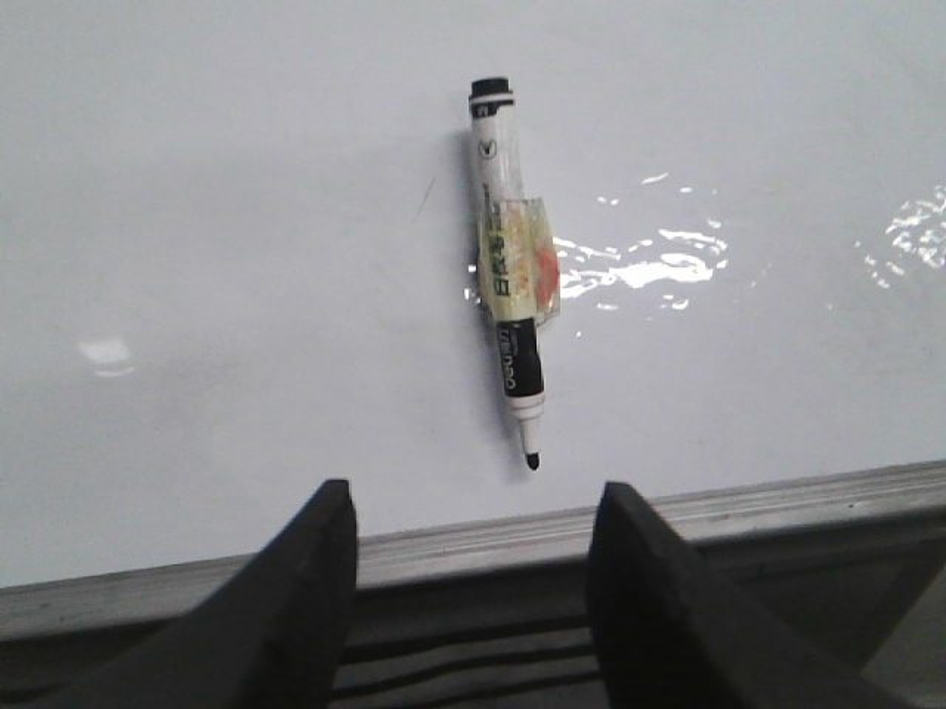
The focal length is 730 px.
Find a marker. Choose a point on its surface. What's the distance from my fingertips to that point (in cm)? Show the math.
Where the fingertips would meet: pixel (471, 532), depth ~ 11.6 cm
Marker: pixel (491, 96), depth ~ 23.5 cm
Forward = object depth - fingertip depth = 23.5 - 11.6 = 11.9 cm
Right of the fingertips ~ 0.6 cm
Down from the fingertips ~ -10.6 cm
Total distance = sqrt(forward**2 + right**2 + down**2) = sqrt(11.9**2 + 0.6**2 + (-10.6)**2) = 15.9 cm
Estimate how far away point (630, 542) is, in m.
0.093
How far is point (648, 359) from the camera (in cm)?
28.0
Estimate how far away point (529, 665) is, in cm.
44.4
